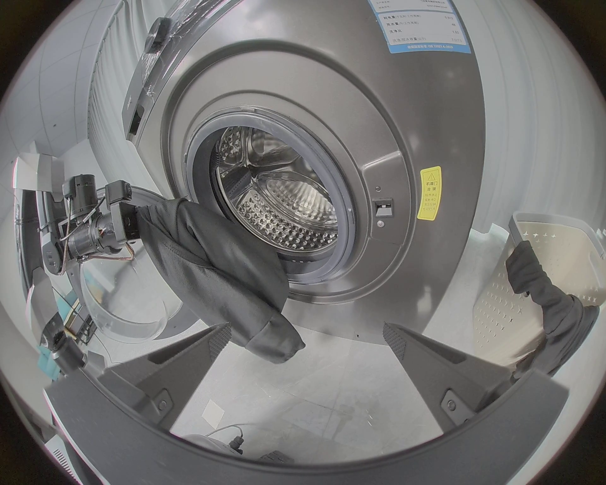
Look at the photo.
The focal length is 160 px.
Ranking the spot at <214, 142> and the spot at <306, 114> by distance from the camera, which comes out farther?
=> the spot at <214, 142>
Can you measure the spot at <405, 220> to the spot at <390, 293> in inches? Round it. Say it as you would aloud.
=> six inches
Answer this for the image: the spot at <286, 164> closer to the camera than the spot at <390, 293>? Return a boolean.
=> false
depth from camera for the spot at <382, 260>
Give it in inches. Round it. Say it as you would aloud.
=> eight inches
